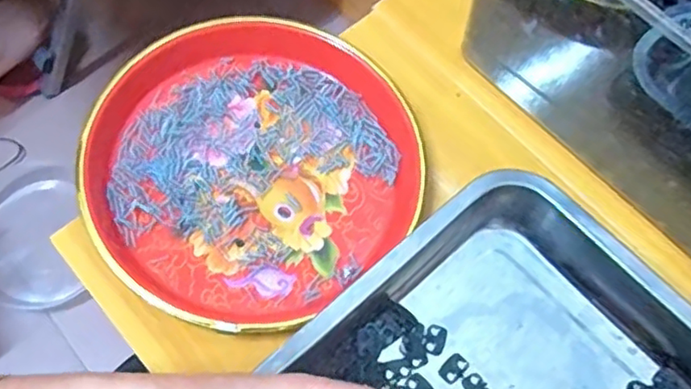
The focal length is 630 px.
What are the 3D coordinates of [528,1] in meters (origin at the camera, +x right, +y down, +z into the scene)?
(0.113, -0.121, 0.425)

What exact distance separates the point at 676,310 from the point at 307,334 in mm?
222

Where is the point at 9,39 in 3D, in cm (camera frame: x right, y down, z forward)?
(-53.8, -24.9, 95.5)

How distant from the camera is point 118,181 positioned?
416 millimetres

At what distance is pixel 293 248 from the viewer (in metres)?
0.417

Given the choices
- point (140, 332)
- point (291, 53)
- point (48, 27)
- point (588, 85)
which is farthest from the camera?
point (48, 27)

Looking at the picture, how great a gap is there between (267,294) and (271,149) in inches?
4.23

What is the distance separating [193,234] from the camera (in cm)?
41.1

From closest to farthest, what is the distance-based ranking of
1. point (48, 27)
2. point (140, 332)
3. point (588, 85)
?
point (140, 332) → point (588, 85) → point (48, 27)

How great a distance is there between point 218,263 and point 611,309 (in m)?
0.270

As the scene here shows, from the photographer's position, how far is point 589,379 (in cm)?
41.4

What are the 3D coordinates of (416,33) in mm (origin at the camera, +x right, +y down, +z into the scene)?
(54, -127, 519)

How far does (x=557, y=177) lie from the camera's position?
1.623ft

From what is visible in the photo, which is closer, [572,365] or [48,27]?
[572,365]

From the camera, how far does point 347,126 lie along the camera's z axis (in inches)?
18.27

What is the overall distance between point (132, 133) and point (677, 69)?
34.0cm

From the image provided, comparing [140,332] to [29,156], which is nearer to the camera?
[140,332]

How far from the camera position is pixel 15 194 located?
96.8 centimetres

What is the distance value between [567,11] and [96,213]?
321mm

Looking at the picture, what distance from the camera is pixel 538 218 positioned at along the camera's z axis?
1.427 ft

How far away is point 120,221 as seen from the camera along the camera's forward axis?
16.04 inches

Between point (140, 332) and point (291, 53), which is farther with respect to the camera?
point (291, 53)

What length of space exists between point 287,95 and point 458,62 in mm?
141
